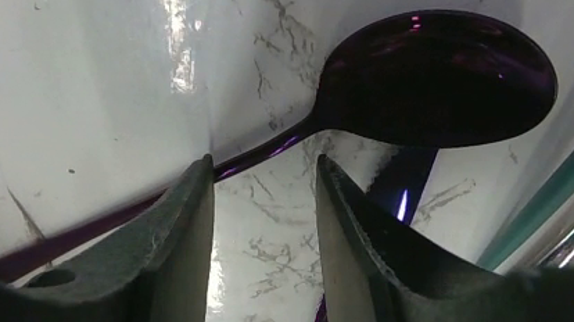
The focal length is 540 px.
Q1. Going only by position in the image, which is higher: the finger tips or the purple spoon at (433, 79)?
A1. the purple spoon at (433, 79)

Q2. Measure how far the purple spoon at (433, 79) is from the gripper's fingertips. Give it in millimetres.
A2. 52

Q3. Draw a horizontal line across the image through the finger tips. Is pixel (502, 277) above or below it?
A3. below

